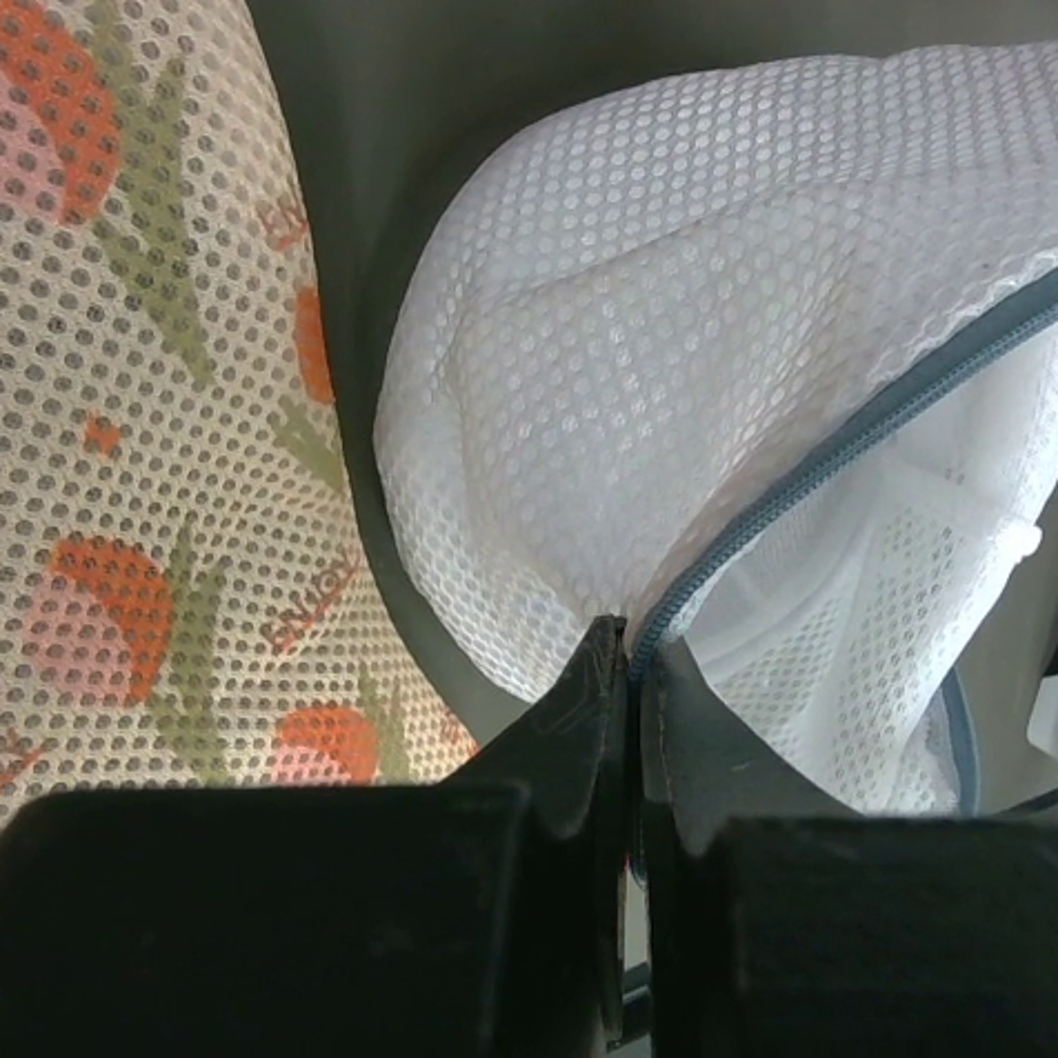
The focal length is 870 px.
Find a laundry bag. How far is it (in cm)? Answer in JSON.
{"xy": [747, 334], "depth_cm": 13.9}
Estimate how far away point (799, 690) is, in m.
0.19
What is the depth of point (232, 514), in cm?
14.3
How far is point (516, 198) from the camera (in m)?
0.16
